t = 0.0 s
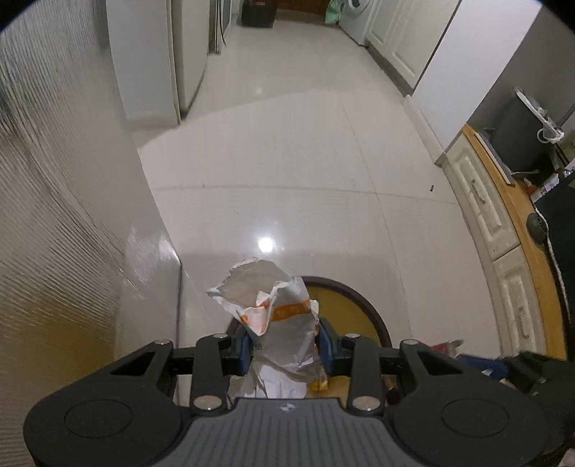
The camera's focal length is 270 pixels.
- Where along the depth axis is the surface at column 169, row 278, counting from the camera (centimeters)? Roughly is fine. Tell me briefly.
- 51 cm from the camera.
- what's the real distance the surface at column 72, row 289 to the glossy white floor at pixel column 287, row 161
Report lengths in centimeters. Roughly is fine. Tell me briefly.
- About 80 cm, straight-line.
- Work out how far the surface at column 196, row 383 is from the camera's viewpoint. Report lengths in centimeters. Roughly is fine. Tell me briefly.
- That's 7 cm.
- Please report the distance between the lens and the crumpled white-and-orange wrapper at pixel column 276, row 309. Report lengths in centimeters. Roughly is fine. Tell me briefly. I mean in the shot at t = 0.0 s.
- I'd estimate 13 cm.
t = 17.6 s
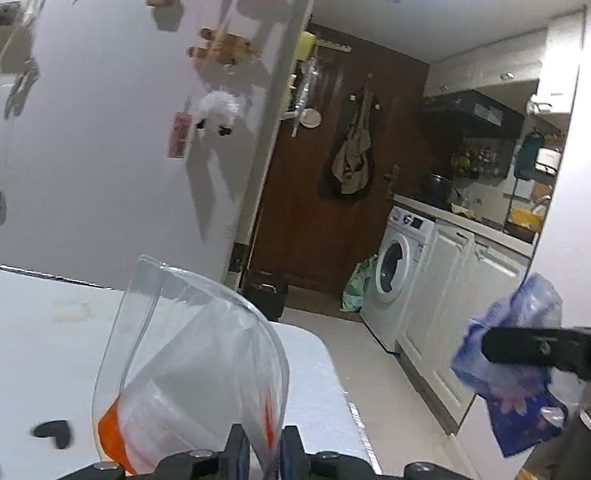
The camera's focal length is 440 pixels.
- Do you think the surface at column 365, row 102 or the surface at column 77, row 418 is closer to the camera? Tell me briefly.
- Should be the surface at column 77, row 418.
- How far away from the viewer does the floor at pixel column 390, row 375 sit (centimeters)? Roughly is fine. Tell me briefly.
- Depth: 227 cm.
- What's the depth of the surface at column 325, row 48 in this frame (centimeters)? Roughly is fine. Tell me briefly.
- 292 cm or so.
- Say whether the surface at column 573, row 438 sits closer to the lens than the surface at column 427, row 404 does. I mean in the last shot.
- Yes.
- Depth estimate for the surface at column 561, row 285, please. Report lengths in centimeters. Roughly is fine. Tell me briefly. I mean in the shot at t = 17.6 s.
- The surface at column 561, row 285 sits about 130 cm away.
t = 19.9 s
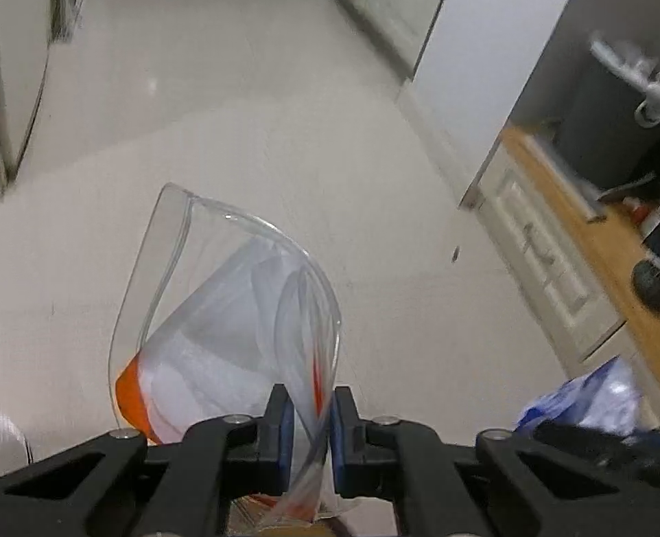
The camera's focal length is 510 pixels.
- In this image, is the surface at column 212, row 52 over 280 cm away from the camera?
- No.
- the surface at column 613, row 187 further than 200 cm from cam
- No.
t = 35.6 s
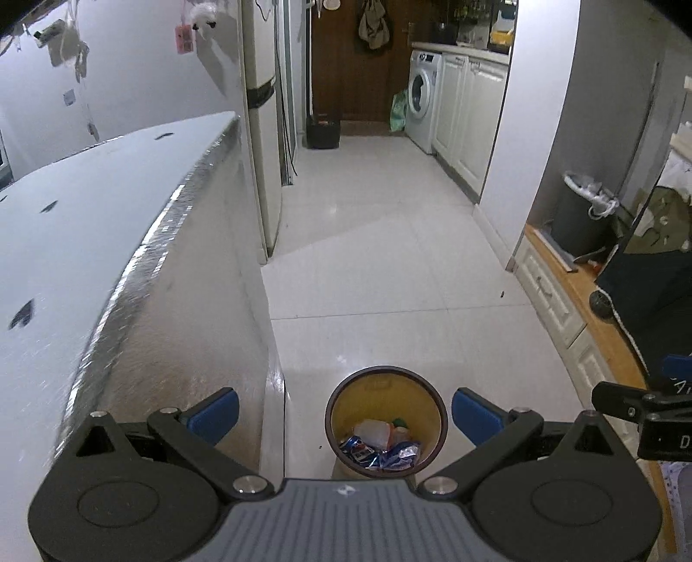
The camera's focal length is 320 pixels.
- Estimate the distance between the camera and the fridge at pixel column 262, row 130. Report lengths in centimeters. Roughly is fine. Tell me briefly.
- Looks like 98 cm.
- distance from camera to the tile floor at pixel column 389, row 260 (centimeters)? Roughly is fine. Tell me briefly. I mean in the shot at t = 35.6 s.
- That's 137 cm.
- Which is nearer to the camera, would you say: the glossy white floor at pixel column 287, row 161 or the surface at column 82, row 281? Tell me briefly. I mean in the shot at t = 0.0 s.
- That would be the surface at column 82, row 281.
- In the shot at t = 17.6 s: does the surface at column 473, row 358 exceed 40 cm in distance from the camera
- No.
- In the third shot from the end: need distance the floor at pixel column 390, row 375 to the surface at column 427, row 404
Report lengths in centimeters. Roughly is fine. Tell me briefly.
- Best guess: 30 cm.
